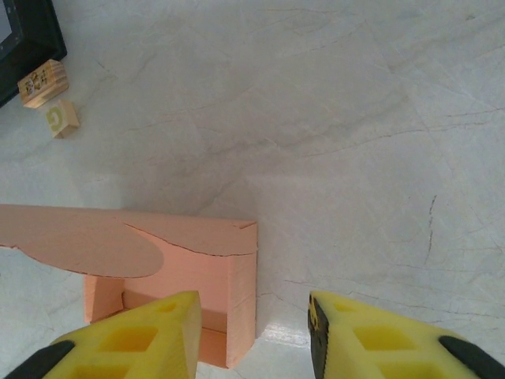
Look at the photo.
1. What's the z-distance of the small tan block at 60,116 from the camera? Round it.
About 0.32 m.
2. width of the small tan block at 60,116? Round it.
About 0.03 m.
